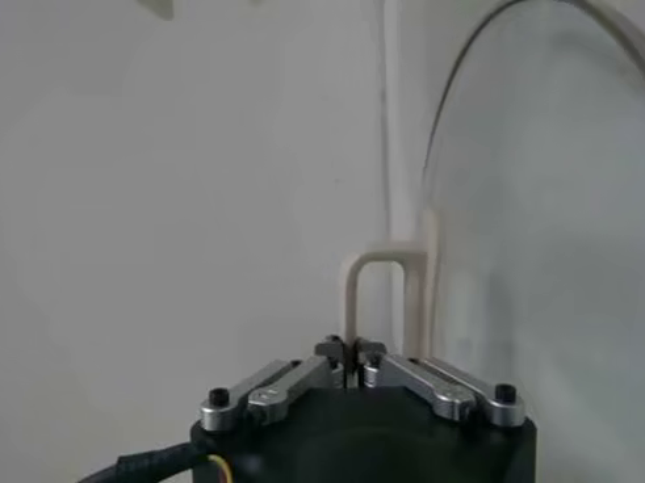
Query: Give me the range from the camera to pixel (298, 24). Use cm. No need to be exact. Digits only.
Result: 54
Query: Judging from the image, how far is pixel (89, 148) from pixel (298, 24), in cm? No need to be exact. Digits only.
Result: 32
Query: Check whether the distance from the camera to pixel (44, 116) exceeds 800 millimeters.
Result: No
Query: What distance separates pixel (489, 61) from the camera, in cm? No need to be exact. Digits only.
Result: 24
